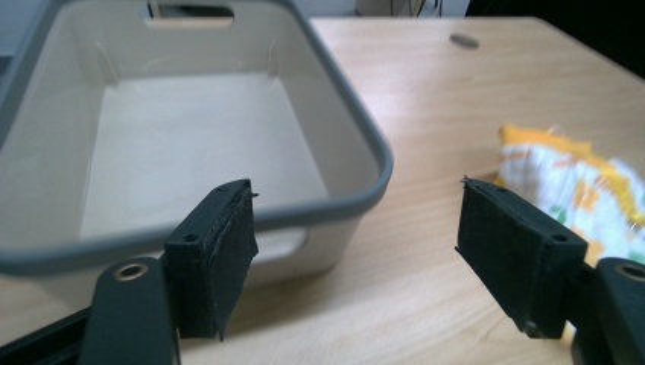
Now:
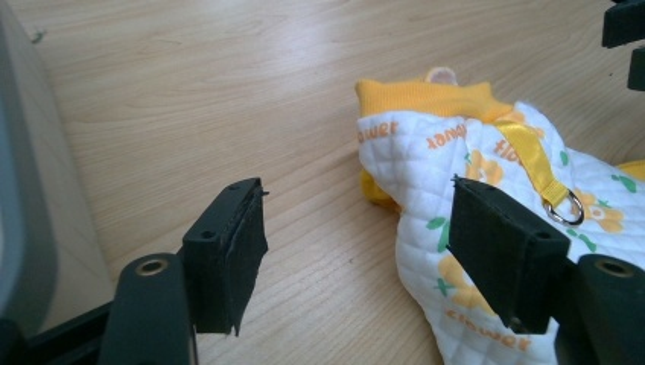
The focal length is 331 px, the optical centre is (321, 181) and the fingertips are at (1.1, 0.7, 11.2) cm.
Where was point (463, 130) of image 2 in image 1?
[574, 163]
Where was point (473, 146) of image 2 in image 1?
[581, 174]
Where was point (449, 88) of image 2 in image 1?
[563, 141]
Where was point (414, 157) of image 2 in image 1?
[542, 172]
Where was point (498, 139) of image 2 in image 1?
[598, 173]
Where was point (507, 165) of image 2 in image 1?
[603, 191]
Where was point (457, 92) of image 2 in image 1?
[569, 143]
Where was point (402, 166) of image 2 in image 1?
[532, 177]
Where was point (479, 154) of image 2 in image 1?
[584, 180]
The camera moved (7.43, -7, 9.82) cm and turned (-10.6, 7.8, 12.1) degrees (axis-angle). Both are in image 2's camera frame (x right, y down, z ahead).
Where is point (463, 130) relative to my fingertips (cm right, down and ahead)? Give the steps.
Match in image 1: (574, 163)
Lens distortion: small
Without the rotation = (574, 163) rotated by (10.6, -7.8, -12.1) degrees = (503, 59)
Disparity in y = 59 − 130 = -71 px
Pixels from centre = 59 − 181 = -122 px
Depth = (focal length × move down − pixels from centre × move ahead) / disparity = (331 × (-7) − (-122) × 9.82) / (-71) = (-2317 − (-1198.04)) / (-71) = -1118.96 / (-71) = 15.8 cm
Right of the camera = (x − centre x) × depth / focal length = (463 − 321) × 15.8 / 331 = 6.8 cm
Down from the camera = (y − centre y) × depth / focal length = (130 − 181) × 15.8 / 331 = -2.4 cm
Offset = (right, down, depth) − fingertips = (6.8, -2.4, 15.8) − (1.1, 0.7, 11.2) = (5.7, -3.1, 4.6) cm
Is that point where the fingertips would close? no
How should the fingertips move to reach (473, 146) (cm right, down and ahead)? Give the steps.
Match in image 1: (581, 174)
Lens distortion: small
Without the rotation = (581, 174) rotated by (10.6, -7.8, -12.1) degrees = (509, 68)
Disparity in y = 68 − 146 = -78 px
Pixels from centre = 68 − 181 = -113 px
Depth = (focal length × move down − pixels from centre × move ahead) / disparity = (331 × (-7) − (-113) × 9.82) / (-78) = (-2317 − (-1109.66)) / (-78) = -1207.34 / (-78) = 15.5 cm
Right of the camera = (x − centre x) × depth / focal length = (473 − 321) × 15.5 / 331 = 7.1 cm
Down from the camera = (y − centre y) × depth / focal length = (146 − 181) × 15.5 / 331 = -1.6 cm
Offset = (right, down, depth) − fingertips = (7.1, -1.6, 15.5) − (1.1, 0.7, 11.2) = (6.0, -2.3, 4.3) cm
Is that point where the fingertips would close? no
